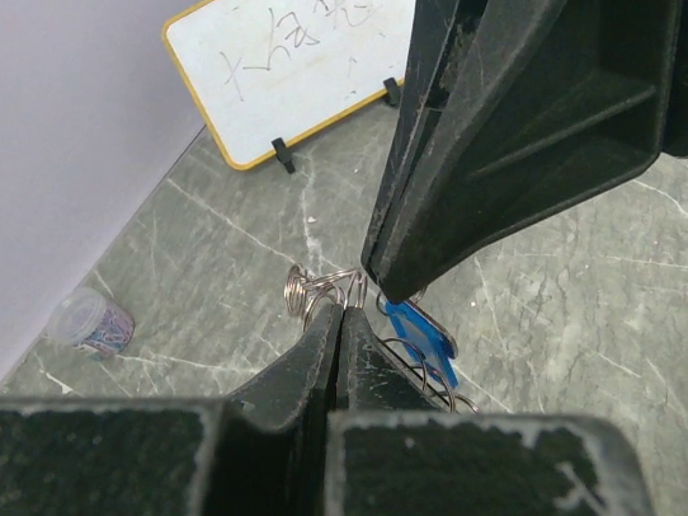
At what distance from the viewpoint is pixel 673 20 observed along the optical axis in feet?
0.32

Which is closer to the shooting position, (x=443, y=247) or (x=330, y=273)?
(x=443, y=247)

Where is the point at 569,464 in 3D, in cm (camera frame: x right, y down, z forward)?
(1.5, 1.3, 3.1)

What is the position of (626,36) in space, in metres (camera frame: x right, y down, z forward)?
(0.062, -0.049, 0.106)

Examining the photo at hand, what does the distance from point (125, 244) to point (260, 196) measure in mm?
187

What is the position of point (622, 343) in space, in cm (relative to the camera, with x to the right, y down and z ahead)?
(20.3, 6.2, 35.1)

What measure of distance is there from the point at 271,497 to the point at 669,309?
38.7cm

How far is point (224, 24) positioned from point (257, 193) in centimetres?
20.9

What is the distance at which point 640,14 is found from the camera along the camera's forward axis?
101mm

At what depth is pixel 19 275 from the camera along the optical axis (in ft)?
1.91

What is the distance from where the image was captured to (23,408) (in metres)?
0.04

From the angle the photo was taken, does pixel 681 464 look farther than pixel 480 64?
Yes

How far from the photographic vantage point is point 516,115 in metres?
0.11

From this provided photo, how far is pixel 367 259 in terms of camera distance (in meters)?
0.13

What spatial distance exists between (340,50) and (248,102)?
0.13 m

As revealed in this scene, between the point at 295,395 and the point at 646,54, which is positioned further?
the point at 646,54

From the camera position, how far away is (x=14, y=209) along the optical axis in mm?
563

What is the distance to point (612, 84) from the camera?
4.50 inches

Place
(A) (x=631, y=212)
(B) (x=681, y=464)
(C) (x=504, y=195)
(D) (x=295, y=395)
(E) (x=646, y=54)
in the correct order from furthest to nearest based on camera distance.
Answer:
(A) (x=631, y=212) → (B) (x=681, y=464) → (C) (x=504, y=195) → (E) (x=646, y=54) → (D) (x=295, y=395)

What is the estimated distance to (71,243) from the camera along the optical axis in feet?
2.05

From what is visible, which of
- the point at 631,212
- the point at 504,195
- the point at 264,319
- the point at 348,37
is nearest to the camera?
the point at 504,195

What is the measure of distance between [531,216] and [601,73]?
0.04 m

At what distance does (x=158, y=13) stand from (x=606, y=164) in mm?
669
